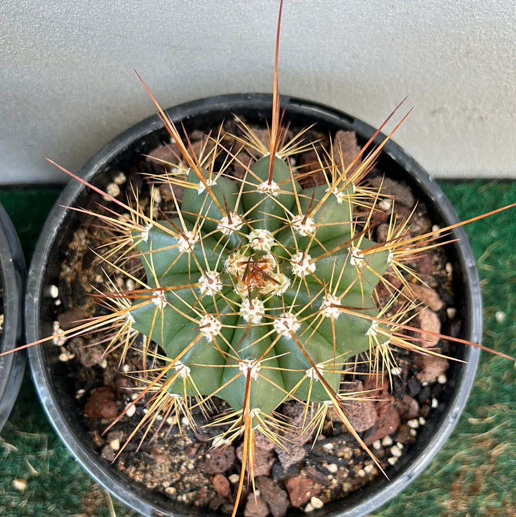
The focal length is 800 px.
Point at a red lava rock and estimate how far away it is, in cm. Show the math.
Pixel: (382, 410)
Opposite edges: (383, 376), (383, 436)
Apparent size = 436 - 376 = 60 px
True size ≈ 2.1 cm
Depth = focal length · true size / apparent size = 800 · 2.1 / 60 = 28.0 cm
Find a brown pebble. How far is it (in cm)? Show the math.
Pixel: (428, 327)
Opposite edges: (427, 308), (430, 347)
Apparent size = √((430 - 427)² + (347 - 308)²) = 39 px
True size ≈ 1.4 cm
Depth = focal length · true size / apparent size = 800 · 1.4 / 39 = 28.7 cm
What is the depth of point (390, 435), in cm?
28.7
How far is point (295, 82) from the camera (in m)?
0.32
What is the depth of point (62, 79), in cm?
31.3
